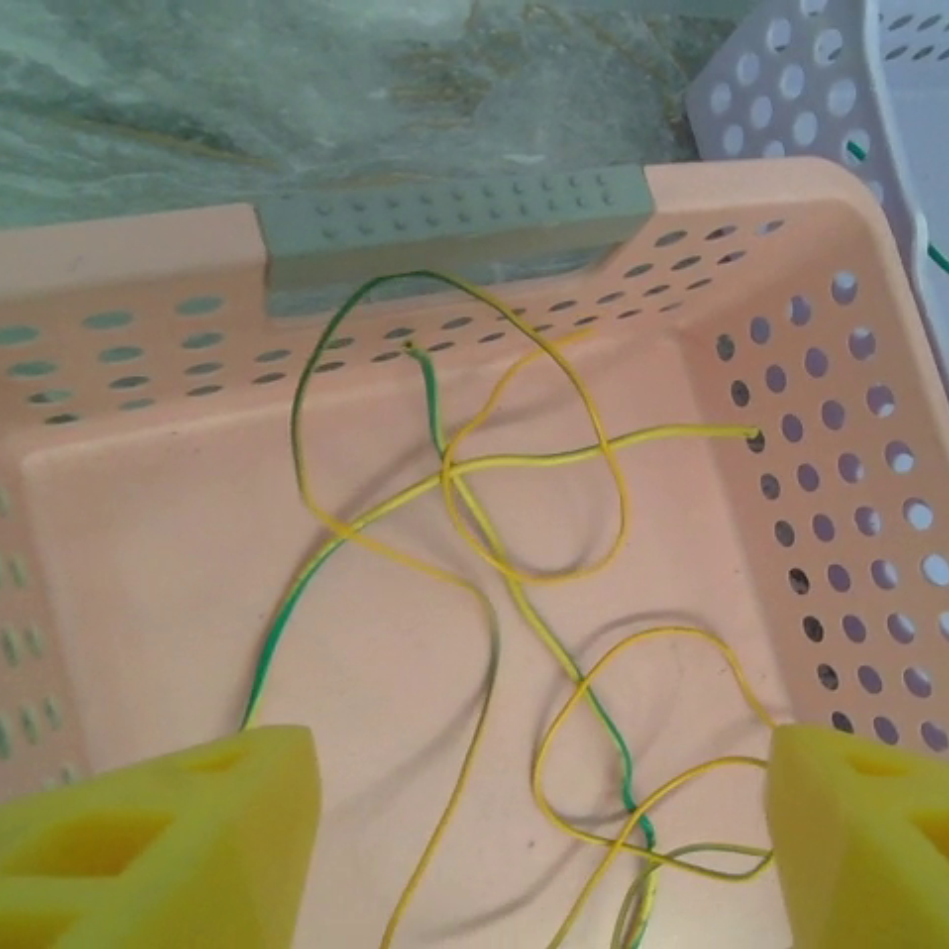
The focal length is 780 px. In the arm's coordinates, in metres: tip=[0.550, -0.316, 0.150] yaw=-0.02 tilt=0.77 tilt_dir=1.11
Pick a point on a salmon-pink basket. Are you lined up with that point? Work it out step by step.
Salmon-pink basket: pixel (125, 278)
Spot straight below the gripper: (362, 712)
Gap right in the image ~ -0.055 m
Gap up in the image ~ 0.072 m
Image right, in the arm's axes = (cos(yaw), sin(yaw)) = (cos(-0.02), sin(-0.02)) = (1.000, -0.020)
Image up, in the arm's axes = (-sin(yaw), cos(yaw)) = (0.020, 1.000)
Move = gap right * image right + gap up * image up = -0.055 * (1.000, -0.020) + 0.072 * (0.020, 1.000) = (-0.054, 0.073) m
Goal = tip + move = (0.550, -0.316) + (-0.054, 0.073) = (0.496, -0.243) m
Length of the move = sqrt((-0.054)**2 + 0.073**2) = 0.091 m
Lined up (within 0.02 m)? 0.091 >= 0.02, so no
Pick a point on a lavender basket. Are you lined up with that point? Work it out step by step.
Lavender basket: pixel (779, 80)
Spot straight below the gripper: (362, 712)
Gap right in the image ~ 0.102 m
Gap up in the image ~ 0.179 m
Image right, in the arm's axes = (cos(yaw), sin(yaw)) = (cos(-0.02), sin(-0.02)) = (1.000, -0.020)
Image up, in the arm's axes = (-sin(yaw), cos(yaw)) = (0.020, 1.000)
Move = gap right * image right + gap up * image up = 0.102 * (1.000, -0.020) + 0.179 * (0.020, 1.000) = (0.106, 0.177) m
Goal = tip + move = (0.550, -0.316) + (0.106, 0.177) = (0.656, -0.139) m
Length of the move = sqrt(0.106**2 + 0.177**2) = 0.206 m
Lined up (within 0.02 m)? 0.206 >= 0.02, so no
